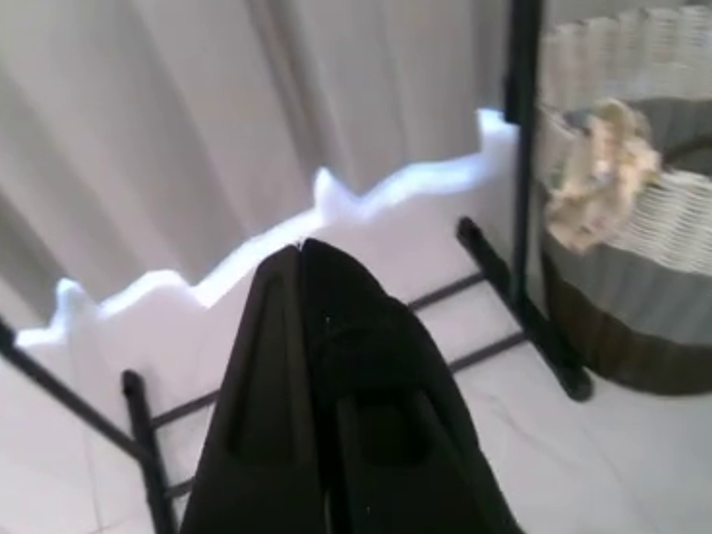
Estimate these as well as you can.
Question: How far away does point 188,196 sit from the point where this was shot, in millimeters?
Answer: 1212mm

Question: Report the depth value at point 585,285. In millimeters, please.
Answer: 960mm

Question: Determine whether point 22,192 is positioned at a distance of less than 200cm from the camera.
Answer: yes

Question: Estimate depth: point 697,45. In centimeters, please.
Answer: 92.2cm

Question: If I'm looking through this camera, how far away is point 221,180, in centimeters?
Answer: 122.9cm

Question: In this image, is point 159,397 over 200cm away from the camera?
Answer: no

